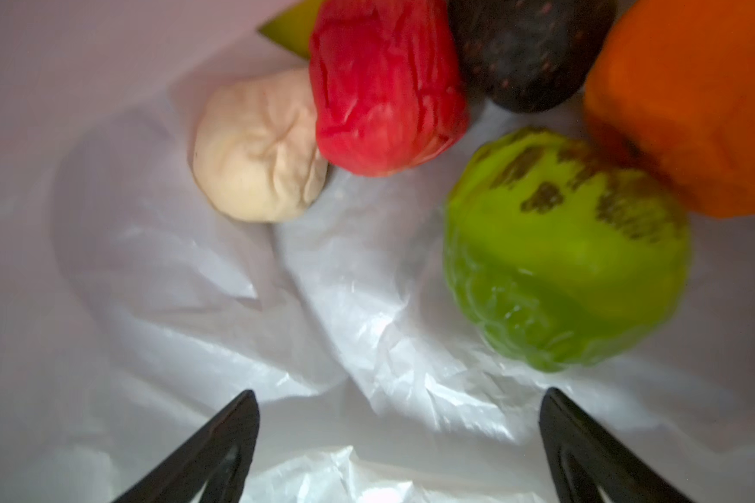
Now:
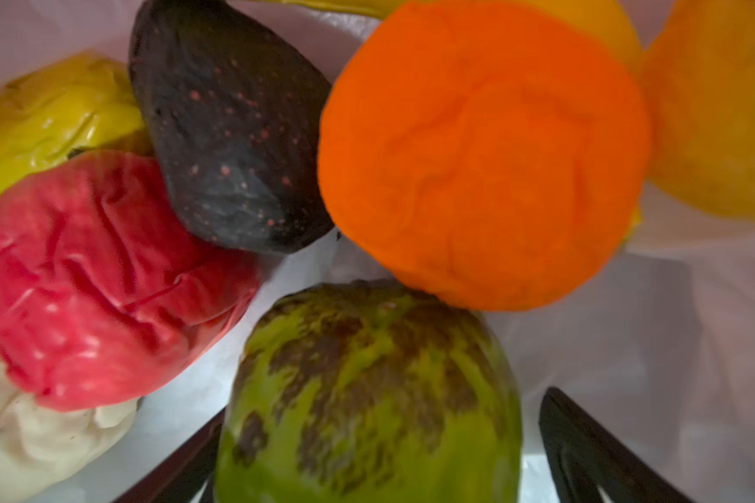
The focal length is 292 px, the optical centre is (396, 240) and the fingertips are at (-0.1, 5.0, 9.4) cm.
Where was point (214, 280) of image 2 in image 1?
[459, 107]
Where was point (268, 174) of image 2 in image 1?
[572, 23]
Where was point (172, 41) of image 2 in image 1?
out of view
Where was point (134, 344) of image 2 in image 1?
[416, 117]
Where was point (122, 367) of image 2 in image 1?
[401, 130]
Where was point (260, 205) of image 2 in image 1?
[549, 48]
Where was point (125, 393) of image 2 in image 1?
[385, 156]
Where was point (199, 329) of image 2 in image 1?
[434, 139]
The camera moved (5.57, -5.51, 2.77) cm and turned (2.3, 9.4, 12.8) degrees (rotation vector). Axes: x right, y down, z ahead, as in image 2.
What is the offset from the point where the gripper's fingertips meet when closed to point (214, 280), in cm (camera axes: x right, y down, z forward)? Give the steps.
Same point in image 1: (459, 107)
Lens distortion: small
Corrected for the turn = (459, 107) rotated by (-2.3, -9.4, -12.8) degrees = (381, 117)
Parallax in x = 381 - 214 = 167 px
Pixels from centre = 381 - 396 = -15 px
Depth = (focal length * move right - pixels from centre * move ahead) / parallax = (292 * 5.57 - (-15) * 2.77) / 167 = (1626.44 - (-41.55)) / 167 = 1667.99 / 167 = 10.0 cm
Right of the camera = (x - centre x) * depth / focal length = (214 - 396) * 10.0 / 292 = -6.2 cm
Down from the camera = (y - centre y) * depth / focal length = (280 - 240) * 10.0 / 292 = 1.4 cm
Offset = (right, down, depth) - fingertips = (-6.2, 1.4, 10.0) - (-0.1, 5.0, 9.4) = (-6.1, -3.6, 0.6) cm
Between the fingers? no
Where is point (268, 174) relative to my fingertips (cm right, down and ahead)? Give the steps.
Same point in image 1: (572, 23)
Lens distortion: small
Corrected for the turn = (572, 23) rotated by (-2.3, -9.4, -12.8) degrees = (464, 29)
Parallax in x = 464 - 268 = 196 px
Pixels from centre = 464 - 396 = 68 px
Depth = (focal length * move right - pixels from centre * move ahead) / parallax = (292 * 5.57 - 68 * 2.77) / 196 = (1626.44 - 188.36) / 196 = 1438.08 / 196 = 7.3 cm
Right of the camera ≈ -3.2 cm
Down from the camera ≈ -1.5 cm
Offset = (right, down, depth) - fingertips = (-3.2, -1.5, 7.3) - (-0.1, 5.0, 9.4) = (-3.1, -6.5, -2.1) cm
Between the fingers? no
